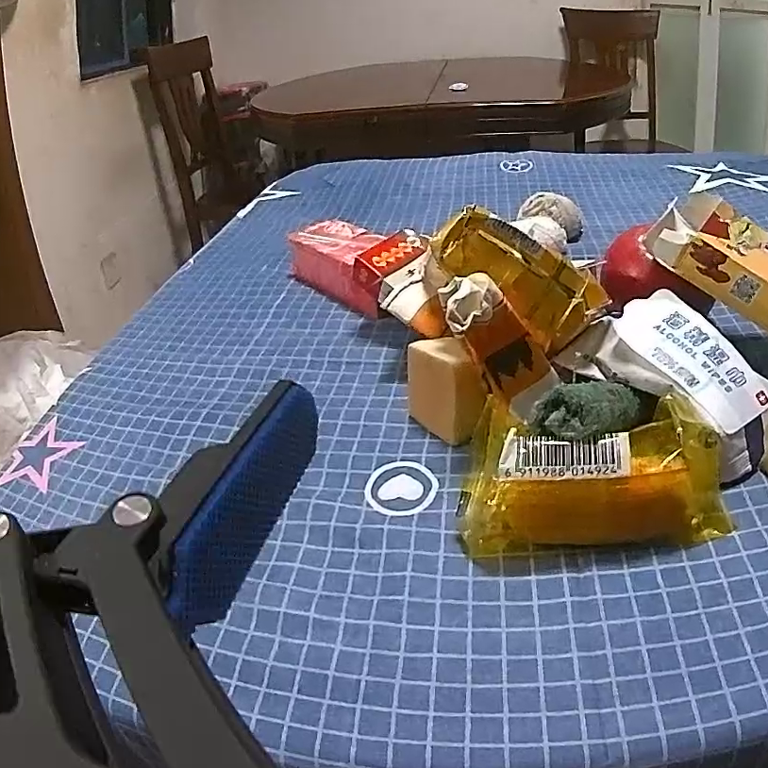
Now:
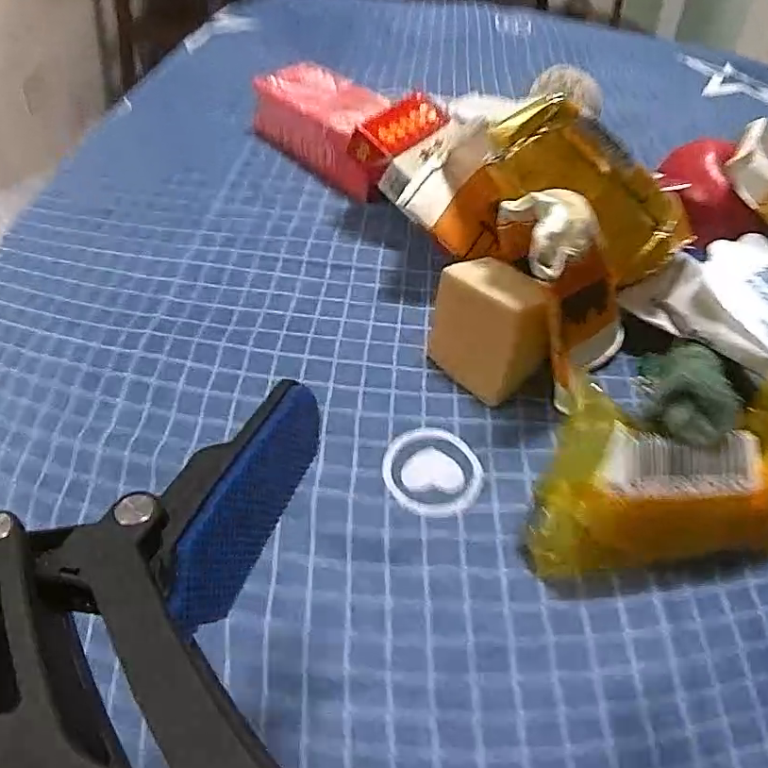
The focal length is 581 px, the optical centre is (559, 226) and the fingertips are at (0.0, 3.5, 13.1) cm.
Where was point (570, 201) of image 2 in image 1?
[479, 279]
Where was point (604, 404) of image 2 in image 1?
[508, 420]
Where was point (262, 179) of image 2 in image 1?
[297, 309]
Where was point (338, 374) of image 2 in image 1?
[341, 430]
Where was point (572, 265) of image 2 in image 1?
[483, 324]
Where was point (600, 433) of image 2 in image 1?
[501, 439]
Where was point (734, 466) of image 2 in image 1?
[610, 457]
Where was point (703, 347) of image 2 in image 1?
[620, 384]
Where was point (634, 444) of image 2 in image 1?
[525, 444]
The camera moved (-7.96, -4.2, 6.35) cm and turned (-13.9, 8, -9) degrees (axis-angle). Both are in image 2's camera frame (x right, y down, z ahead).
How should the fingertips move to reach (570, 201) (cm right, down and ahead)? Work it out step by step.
In image 1: (479, 279)
Lens distortion: small
With the camera's turn undone = (479, 279) rotated by (13.9, -8, 9) degrees = (396, 117)
Disparity in x = 396 - 570 = -174 px
Pixels from centre = 396 - 559 = -163 px
Depth = (focal length · move right - pixels from centre · move ahead) / disparity = (581 · (-7.96) - (-163) · 6.35) / (-174) = (-4624.76 - (-1035.05)) / (-174) = -3589.71 / (-174) = 20.6 cm
Right of the camera = (x - centre x) · depth / focal length = (570 - 559) · 20.6 / 581 = 0.4 cm
Down from the camera = (y - centre y) · depth / focal length = (201 - 226) · 20.6 / 581 = -0.9 cm
Offset = (right, down, depth) - fingertips = (0.4, -0.9, 20.6) - (0.0, 3.5, 13.1) = (0.4, -4.4, 7.5) cm
If I closed now, would that point be between the fingertips? no
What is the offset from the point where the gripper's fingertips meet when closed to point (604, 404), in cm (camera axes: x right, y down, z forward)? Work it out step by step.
In image 1: (508, 420)
Lens distortion: small
With the camera's turn undone = (508, 420) rotated by (13.9, -8, 9) degrees = (411, 259)
Disparity in x = 411 - 604 = -193 px
Pixels from centre = 411 - 559 = -148 px
Depth = (focal length · move right - pixels from centre · move ahead) / disparity = (581 · (-7.96) - (-148) · 6.35) / (-193) = (-4624.76 - (-939.8)) / (-193) = -3684.96 / (-193) = 19.1 cm
Right of the camera ≈ 1.5 cm
Down from the camera ≈ 6.1 cm
Offset = (right, down, depth) - fingertips = (1.5, 6.1, 19.1) - (0.0, 3.5, 13.1) = (1.5, 2.6, 6.0) cm
If I closed now, would that point be between the fingertips? no
